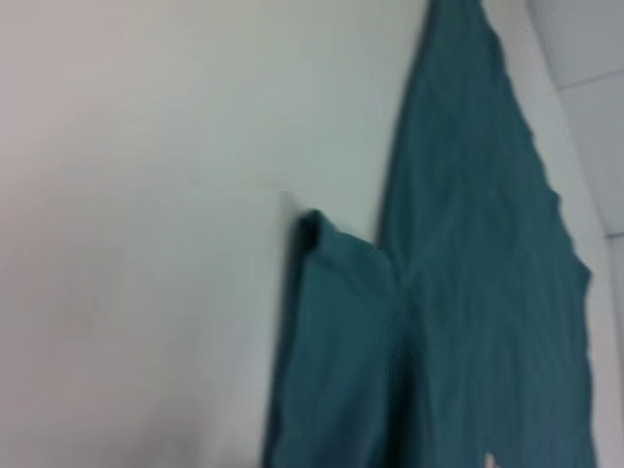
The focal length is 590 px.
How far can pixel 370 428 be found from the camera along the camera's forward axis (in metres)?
0.269

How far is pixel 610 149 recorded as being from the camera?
106.7 cm

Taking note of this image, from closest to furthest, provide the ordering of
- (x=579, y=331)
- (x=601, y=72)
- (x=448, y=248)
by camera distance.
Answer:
(x=448, y=248) → (x=579, y=331) → (x=601, y=72)

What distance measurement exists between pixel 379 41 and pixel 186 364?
0.882 ft

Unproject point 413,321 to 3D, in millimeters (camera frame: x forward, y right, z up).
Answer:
(325, 59, -46)

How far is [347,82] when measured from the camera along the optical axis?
32.8 centimetres

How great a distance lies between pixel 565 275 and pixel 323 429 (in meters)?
0.591

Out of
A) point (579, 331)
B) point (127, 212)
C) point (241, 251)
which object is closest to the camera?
point (127, 212)

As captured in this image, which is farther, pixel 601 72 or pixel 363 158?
pixel 601 72

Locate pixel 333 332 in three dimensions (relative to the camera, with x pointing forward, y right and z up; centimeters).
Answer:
(26.3, 1.2, -4.2)

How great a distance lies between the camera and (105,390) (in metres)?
0.159

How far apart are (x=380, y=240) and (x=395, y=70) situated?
13.3cm

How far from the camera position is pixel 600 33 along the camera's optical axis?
927mm

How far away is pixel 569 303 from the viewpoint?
0.723m

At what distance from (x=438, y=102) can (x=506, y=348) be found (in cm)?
20.2

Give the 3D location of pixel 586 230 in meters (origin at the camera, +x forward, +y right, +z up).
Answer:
(0.998, 0.467, 0.012)

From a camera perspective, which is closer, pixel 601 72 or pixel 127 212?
pixel 127 212

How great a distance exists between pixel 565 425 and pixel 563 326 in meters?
0.125

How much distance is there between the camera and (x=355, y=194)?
12.19 inches

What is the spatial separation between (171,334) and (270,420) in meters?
0.057

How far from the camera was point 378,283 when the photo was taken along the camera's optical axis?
307 mm

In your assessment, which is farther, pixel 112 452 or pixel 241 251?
pixel 241 251

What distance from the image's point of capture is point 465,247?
442 millimetres
